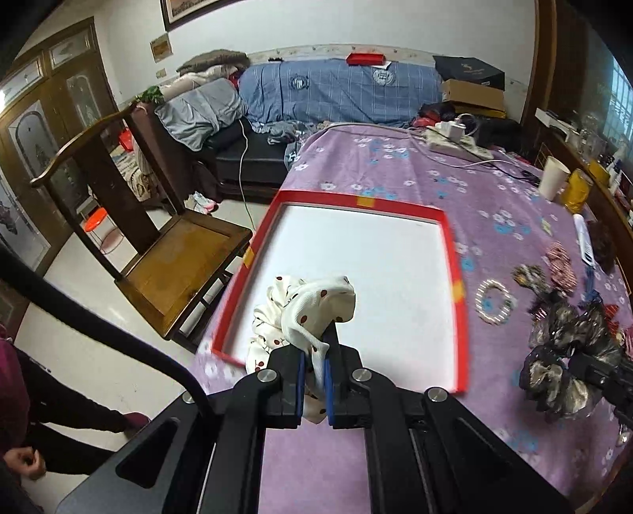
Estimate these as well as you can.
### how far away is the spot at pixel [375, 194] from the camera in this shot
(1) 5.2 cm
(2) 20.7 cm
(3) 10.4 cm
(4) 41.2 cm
(4)

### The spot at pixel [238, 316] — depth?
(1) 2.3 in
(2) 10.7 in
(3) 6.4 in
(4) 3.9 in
(2)

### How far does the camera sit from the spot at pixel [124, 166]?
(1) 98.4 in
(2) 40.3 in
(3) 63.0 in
(3)

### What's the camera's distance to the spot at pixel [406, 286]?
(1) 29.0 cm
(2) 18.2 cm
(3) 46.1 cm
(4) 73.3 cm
(1)

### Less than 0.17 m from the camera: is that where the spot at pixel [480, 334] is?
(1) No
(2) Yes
(1)

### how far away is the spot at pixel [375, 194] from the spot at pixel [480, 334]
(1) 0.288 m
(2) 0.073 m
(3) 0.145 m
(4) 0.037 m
(1)

